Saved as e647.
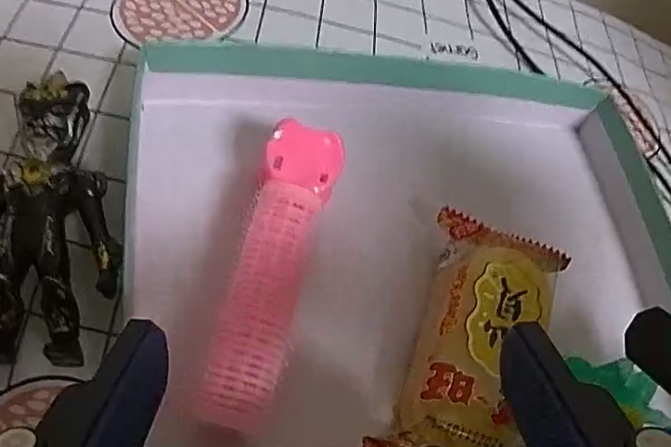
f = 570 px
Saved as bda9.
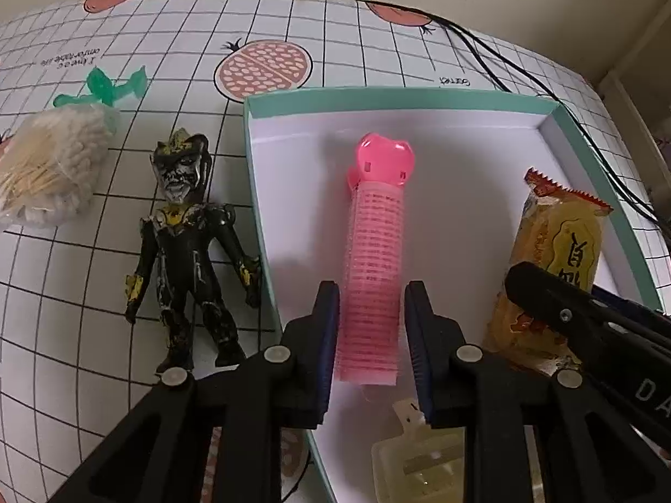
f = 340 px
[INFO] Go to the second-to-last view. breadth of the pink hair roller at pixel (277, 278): 22 millimeters
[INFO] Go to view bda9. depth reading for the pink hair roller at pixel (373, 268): 128 millimeters
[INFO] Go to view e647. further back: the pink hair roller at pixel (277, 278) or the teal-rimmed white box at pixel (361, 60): the teal-rimmed white box
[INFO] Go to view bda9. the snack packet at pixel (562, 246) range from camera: 133 millimeters
